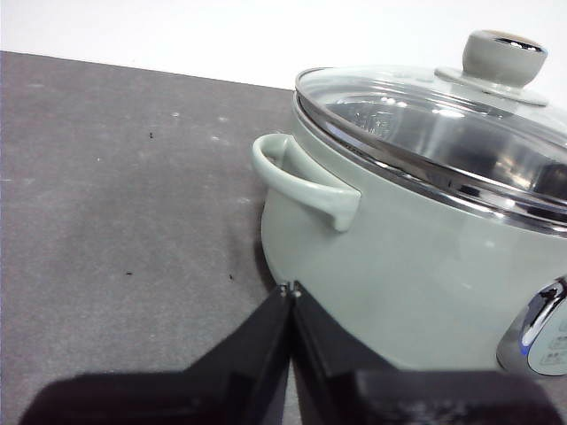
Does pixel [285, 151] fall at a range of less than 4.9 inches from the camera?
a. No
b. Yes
a
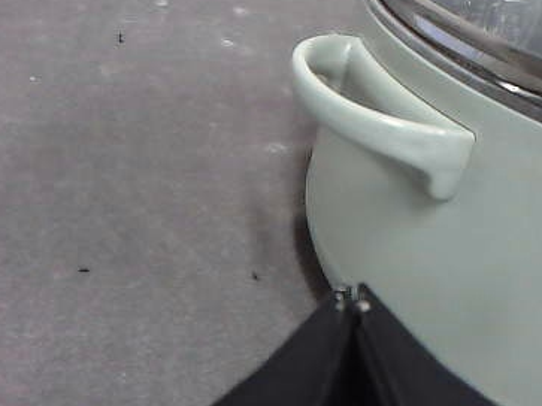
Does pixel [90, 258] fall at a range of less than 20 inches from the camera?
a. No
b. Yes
b
